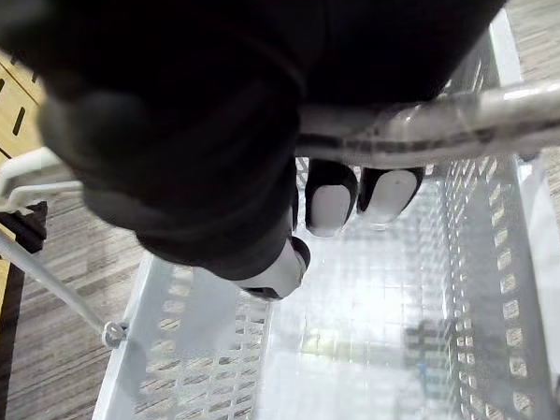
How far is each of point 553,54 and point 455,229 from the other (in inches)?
37.50

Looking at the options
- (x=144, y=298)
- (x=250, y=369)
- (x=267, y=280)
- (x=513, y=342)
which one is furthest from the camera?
(x=250, y=369)

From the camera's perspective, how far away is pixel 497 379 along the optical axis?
165 millimetres

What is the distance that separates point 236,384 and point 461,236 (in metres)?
0.261

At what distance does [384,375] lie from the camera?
0.301 metres

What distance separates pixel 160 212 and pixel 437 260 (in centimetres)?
35.4

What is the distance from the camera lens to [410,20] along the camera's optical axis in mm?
52

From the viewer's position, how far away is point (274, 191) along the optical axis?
0.066 meters

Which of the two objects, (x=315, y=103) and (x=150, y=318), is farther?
(x=150, y=318)

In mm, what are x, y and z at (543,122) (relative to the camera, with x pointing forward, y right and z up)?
(54, 49, 16)

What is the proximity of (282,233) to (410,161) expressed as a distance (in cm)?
3.7

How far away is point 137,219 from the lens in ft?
0.197

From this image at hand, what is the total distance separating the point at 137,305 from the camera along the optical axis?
21.0cm

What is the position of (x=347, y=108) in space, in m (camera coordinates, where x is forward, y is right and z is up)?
(0.067, 0.016, 0.023)

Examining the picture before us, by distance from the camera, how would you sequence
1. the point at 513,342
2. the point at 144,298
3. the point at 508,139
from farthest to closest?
the point at 144,298 → the point at 513,342 → the point at 508,139

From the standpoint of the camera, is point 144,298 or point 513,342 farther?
point 144,298

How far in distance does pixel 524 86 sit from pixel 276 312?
1.100ft

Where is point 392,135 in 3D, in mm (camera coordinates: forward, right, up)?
(64, 25, 16)

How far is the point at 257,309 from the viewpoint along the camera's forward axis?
0.325 meters

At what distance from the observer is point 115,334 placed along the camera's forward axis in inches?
7.72

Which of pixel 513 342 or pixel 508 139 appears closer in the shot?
pixel 508 139

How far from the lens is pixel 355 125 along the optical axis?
0.067m

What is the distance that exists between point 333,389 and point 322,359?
3.1cm
